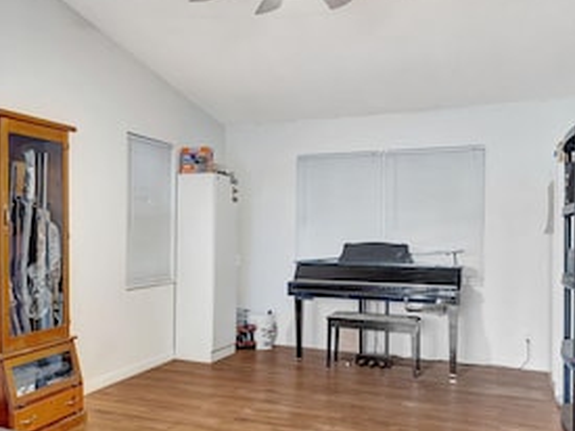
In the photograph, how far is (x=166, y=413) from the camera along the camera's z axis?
4.30 meters

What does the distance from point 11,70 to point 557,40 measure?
373 centimetres

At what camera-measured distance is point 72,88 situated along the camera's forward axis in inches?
180

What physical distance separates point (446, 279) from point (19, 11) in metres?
4.04

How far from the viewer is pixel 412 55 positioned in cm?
530

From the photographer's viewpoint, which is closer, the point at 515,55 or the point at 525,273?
the point at 515,55

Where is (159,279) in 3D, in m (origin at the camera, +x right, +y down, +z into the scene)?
(-1.15, 0.57, 5.78)

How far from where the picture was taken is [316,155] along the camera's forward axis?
6.90m

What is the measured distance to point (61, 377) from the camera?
3.91 m

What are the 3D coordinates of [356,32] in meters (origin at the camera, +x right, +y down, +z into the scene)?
(0.45, -1.29, 4.89)

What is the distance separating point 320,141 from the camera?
6885 mm

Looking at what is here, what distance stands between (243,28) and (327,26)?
58cm

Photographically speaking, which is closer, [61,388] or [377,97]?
[61,388]

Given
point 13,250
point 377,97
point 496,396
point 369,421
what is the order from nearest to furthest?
point 13,250 < point 369,421 < point 496,396 < point 377,97

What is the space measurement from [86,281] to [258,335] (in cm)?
245

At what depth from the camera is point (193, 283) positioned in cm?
601

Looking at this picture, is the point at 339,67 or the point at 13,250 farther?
the point at 339,67

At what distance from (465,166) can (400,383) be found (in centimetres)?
217

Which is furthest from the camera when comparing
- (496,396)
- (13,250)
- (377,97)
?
(377,97)

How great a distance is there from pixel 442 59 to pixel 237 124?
2431 mm

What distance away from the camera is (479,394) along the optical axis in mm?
5285

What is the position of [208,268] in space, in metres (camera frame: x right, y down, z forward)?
(-0.75, 0.49, 5.99)

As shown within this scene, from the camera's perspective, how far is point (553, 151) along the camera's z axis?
6.26m
